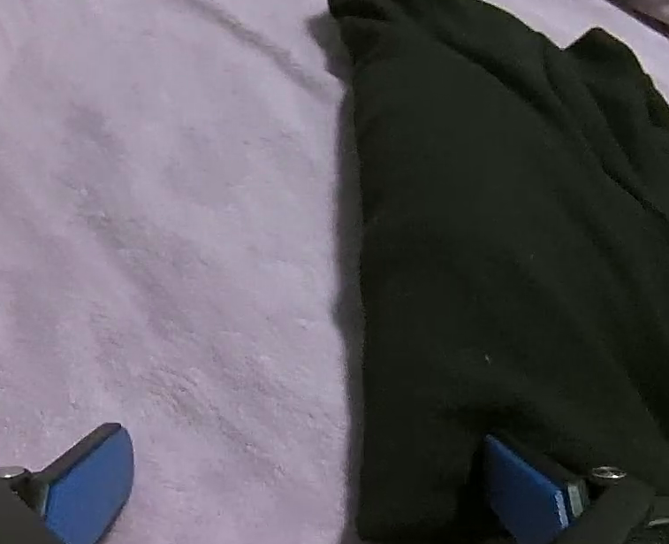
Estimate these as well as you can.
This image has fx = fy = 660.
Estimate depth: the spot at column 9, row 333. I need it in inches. 6.5 in
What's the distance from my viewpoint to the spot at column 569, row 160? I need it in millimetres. 228 mm
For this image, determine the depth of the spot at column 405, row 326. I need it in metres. 0.173 m
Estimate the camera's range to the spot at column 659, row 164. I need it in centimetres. 28.8 cm
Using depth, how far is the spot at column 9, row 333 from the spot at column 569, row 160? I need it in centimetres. 19.4 cm
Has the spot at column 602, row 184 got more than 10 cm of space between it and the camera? yes
